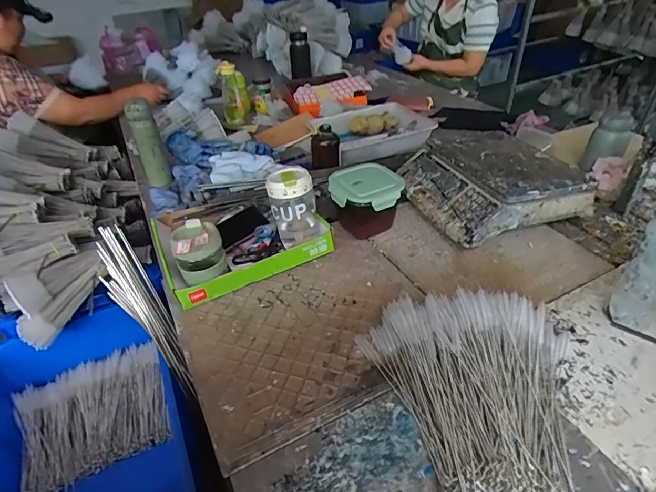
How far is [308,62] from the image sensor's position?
167.6 cm

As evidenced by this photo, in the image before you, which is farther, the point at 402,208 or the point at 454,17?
the point at 454,17

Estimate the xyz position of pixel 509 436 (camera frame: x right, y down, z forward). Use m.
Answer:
(0.206, 0.216, 0.465)

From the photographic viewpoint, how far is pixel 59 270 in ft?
3.161

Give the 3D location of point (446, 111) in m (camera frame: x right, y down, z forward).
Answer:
(0.389, -0.442, 1.350)

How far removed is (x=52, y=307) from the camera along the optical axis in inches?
37.26

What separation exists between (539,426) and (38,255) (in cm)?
105.7

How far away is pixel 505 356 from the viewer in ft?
1.772

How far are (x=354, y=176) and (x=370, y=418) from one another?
46.2cm

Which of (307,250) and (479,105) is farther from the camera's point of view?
(479,105)

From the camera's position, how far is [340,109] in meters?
1.369

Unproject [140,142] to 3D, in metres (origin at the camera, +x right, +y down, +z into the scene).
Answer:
(-0.489, -0.271, 1.070)

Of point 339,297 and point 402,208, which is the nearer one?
point 339,297

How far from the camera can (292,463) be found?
0.499 m

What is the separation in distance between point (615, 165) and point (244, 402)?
0.951 m

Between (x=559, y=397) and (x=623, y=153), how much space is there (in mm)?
689

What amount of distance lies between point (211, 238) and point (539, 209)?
601 millimetres

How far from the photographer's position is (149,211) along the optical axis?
3.377 ft

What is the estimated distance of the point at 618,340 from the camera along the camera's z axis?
617 millimetres

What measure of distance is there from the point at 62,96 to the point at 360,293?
154.2 cm

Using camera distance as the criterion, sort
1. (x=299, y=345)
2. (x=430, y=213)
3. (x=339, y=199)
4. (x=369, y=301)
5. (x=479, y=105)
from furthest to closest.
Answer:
(x=479, y=105) → (x=430, y=213) → (x=339, y=199) → (x=369, y=301) → (x=299, y=345)

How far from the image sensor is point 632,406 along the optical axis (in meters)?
0.534

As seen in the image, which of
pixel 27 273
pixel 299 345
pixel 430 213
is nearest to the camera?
pixel 299 345
